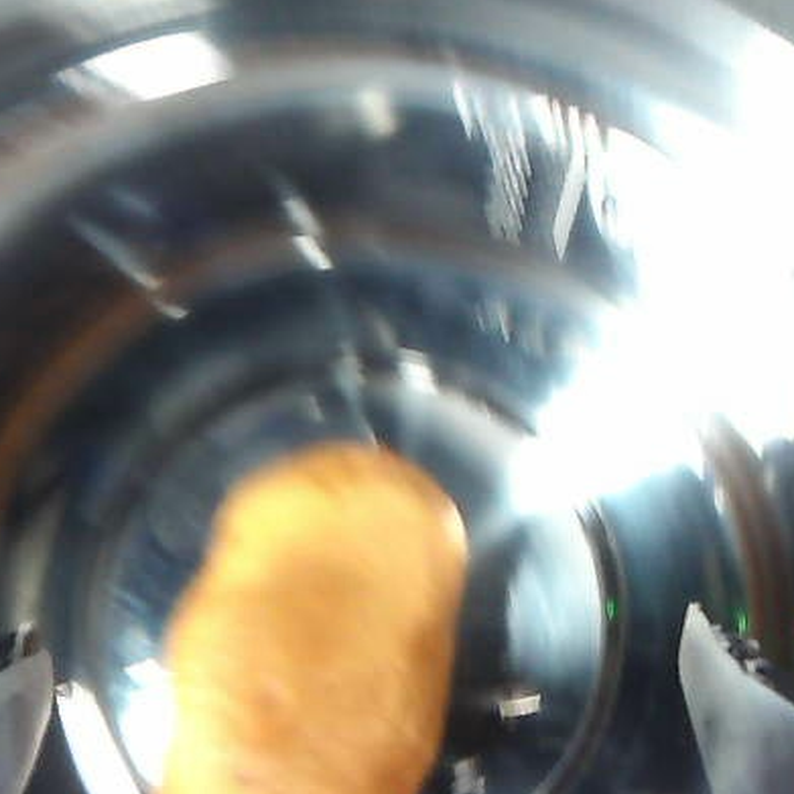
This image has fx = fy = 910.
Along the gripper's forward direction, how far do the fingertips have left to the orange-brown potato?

2cm.

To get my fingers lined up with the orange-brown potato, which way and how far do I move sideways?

1cm left.

